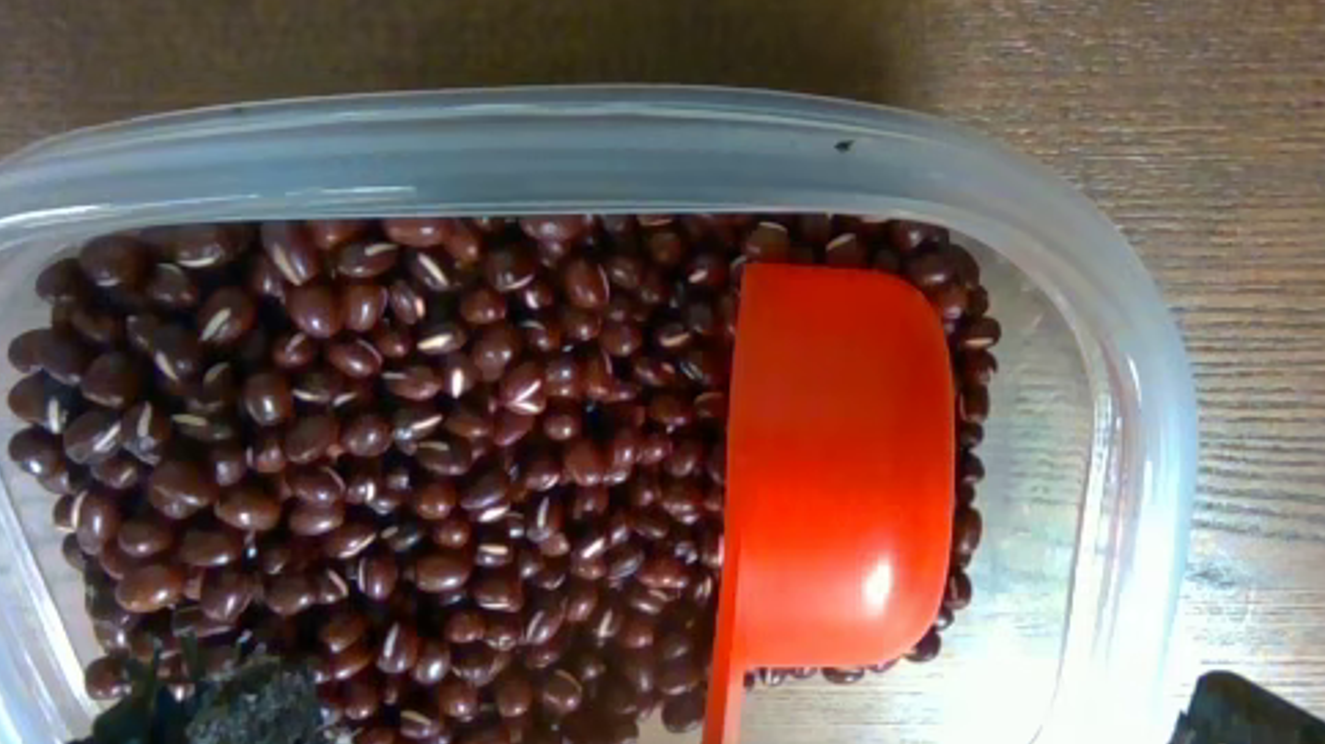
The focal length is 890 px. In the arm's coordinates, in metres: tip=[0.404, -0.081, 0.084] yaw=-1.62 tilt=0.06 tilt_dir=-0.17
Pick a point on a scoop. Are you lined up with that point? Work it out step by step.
Scoop: at (843, 402)
Where the gripper would land: (759, 605)
Gap right in the picture ≈ 0.010 m
Gap up in the picture ≈ 0.025 m
Picture right, in the arm's axes = (cos(yaw), sin(yaw)) = (cos(-1.62), sin(-1.62)) = (-0.049, -0.999)
Picture up, in the arm's axes = (-sin(yaw), cos(yaw)) = (0.999, -0.049)
Move = gap right × picture right + gap up × picture up = 0.010 × (-0.049, -0.999) + 0.025 × (0.999, -0.049) = (0.024, -0.011) m
Goal = tip + move = (0.404, -0.081) + (0.024, -0.011) = (0.428, -0.092) m
Length of the move = √(0.024² + (-0.011)²) = 0.026 m
Lined up (within 0.02 m)? 0.026 ≥ 0.02, so no
